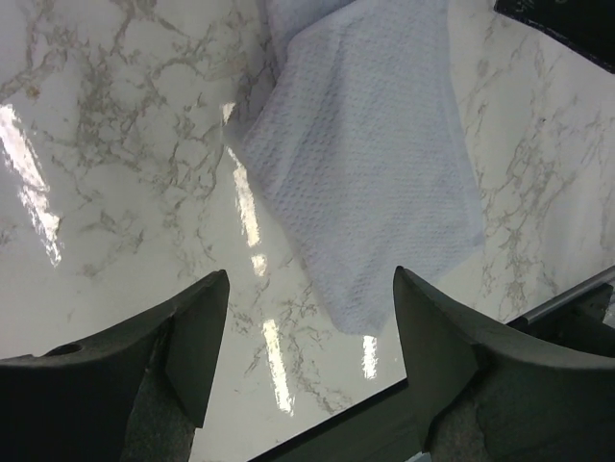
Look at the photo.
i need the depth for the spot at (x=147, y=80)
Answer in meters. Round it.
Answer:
0.18 m
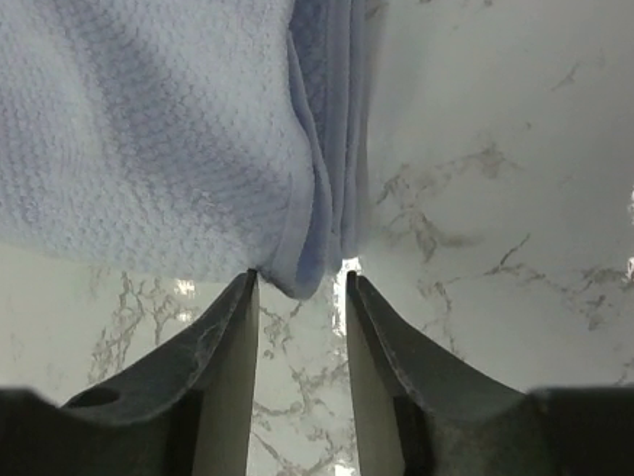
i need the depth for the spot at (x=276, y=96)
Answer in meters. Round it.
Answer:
0.15 m
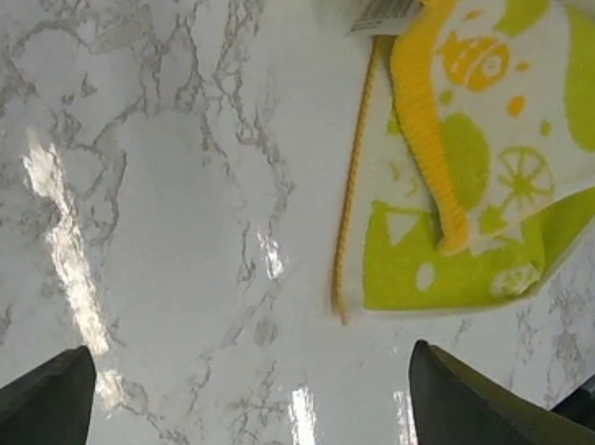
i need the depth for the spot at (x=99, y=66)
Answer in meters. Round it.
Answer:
0.21 m
